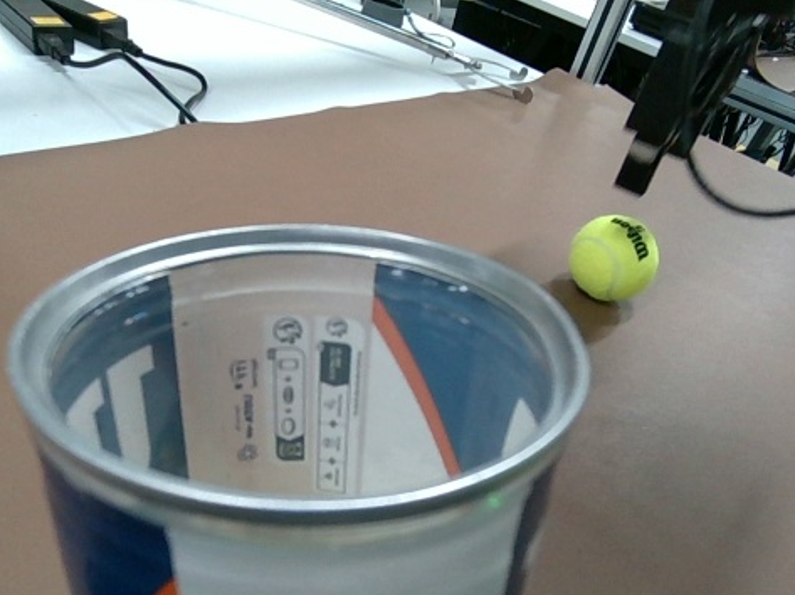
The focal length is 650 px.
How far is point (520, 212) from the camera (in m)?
0.624
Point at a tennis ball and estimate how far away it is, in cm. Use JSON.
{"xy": [612, 251], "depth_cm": 49.5}
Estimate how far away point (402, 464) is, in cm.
16.7
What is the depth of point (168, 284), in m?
0.144
